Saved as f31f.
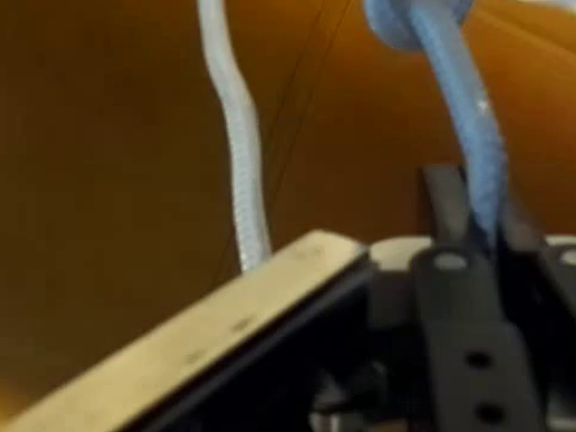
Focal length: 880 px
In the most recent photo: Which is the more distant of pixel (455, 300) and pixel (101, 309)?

pixel (101, 309)

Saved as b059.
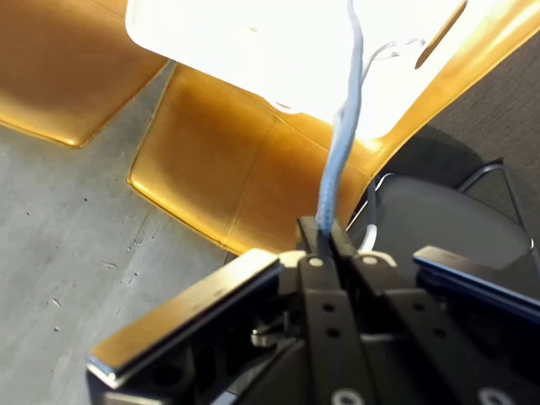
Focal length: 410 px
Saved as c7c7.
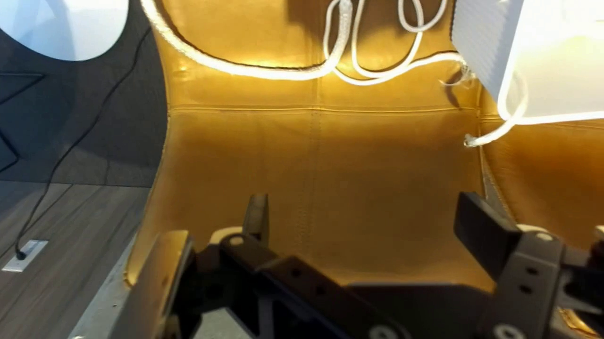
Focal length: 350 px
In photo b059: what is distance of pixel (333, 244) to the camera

14.8 cm

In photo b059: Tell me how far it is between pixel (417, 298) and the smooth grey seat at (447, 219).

120.3 cm

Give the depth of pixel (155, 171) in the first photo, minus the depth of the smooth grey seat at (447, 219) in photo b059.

-85.7 cm

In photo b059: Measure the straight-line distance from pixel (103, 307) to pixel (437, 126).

133.1 cm

